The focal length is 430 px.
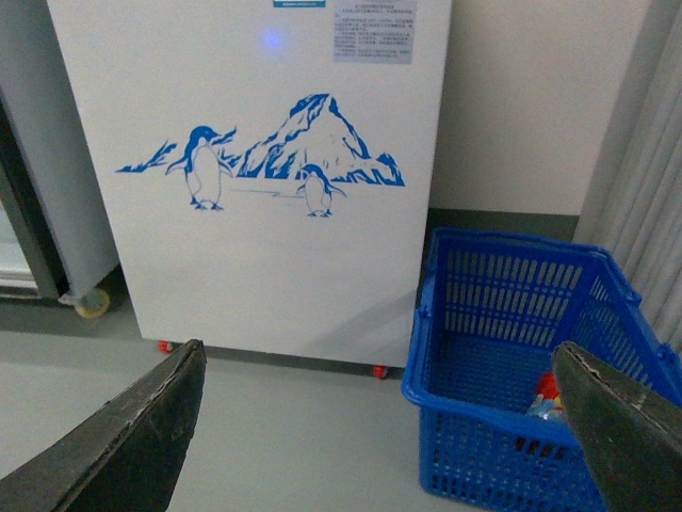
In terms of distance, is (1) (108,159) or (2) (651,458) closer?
(2) (651,458)

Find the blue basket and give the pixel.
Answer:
(513, 319)

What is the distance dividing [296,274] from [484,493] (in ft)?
1.368

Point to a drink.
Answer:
[549, 401]

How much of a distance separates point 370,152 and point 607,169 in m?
0.664

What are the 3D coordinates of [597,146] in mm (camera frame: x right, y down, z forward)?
(556, -249, 914)

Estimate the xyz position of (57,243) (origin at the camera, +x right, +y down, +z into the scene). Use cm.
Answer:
(-48.6, -3.0, 71.9)

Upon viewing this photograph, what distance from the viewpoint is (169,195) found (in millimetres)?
649

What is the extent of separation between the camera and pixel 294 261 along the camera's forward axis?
2.217 feet

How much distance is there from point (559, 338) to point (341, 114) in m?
0.621

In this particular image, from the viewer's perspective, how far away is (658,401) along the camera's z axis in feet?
0.254

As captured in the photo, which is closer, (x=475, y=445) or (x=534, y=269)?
(x=475, y=445)

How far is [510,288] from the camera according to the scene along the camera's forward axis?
82.9 cm

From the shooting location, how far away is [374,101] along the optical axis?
1.777 ft

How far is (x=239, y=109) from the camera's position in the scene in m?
0.565

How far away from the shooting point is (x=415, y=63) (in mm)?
509

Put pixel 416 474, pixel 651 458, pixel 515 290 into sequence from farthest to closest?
1. pixel 515 290
2. pixel 416 474
3. pixel 651 458

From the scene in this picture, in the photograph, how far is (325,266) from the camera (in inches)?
26.45

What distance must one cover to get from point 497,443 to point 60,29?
0.761m
